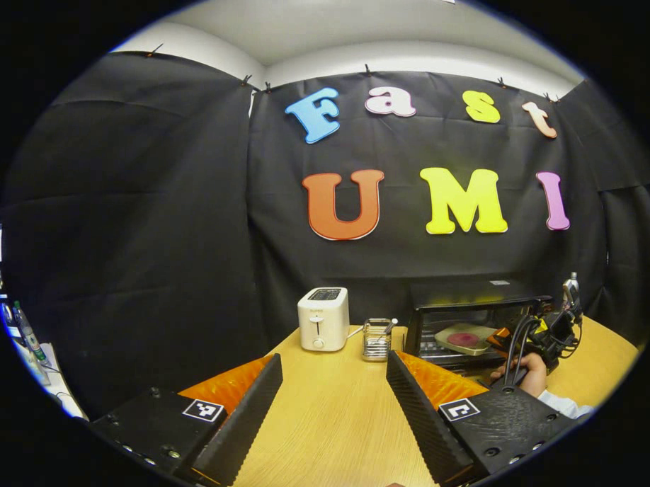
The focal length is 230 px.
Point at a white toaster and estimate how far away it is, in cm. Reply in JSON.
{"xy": [326, 301], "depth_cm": 53.9}
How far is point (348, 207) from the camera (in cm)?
79.4
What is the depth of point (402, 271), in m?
0.742
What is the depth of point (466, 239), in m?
0.699
